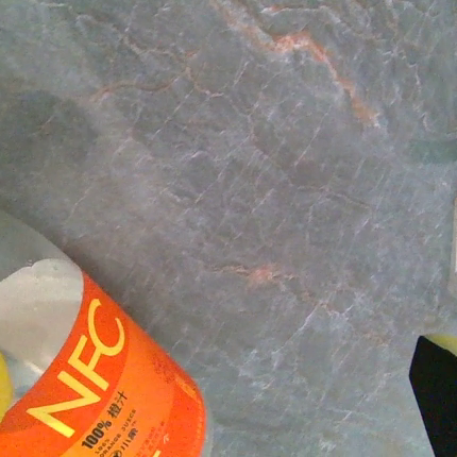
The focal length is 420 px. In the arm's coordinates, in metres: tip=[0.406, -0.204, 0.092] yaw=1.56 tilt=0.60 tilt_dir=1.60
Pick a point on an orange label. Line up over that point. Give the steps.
Orange label: at (113, 398)
Where the gripper would land: (83, 224)
Error right in the image: about -0.015 m (as if seen from straight overhead; perspective puts the point's pixel right of the landing spot)
Error up in the image: about -0.026 m
Image right, in the arm's axes = (cos(yaw), sin(yaw)) = (cos(1.56), sin(1.56)) = (0.011, 1.000)
Image up, in the arm's axes = (-sin(yaw), cos(yaw)) = (-1.000, 0.011)
Move = error right * image right + error up * image up = -0.015 * (0.011, 1.000) + (-0.026) * (-1.000, 0.011) = (0.026, -0.015) m
New position = tip + move = (0.406, -0.204) + (0.026, -0.015) = (0.432, -0.219) m
Distance to move = sqrt(0.026^2 + (-0.015)^2) = 0.030 m
Lined up already (within 0.02 m)? 0.030 >= 0.02, so no
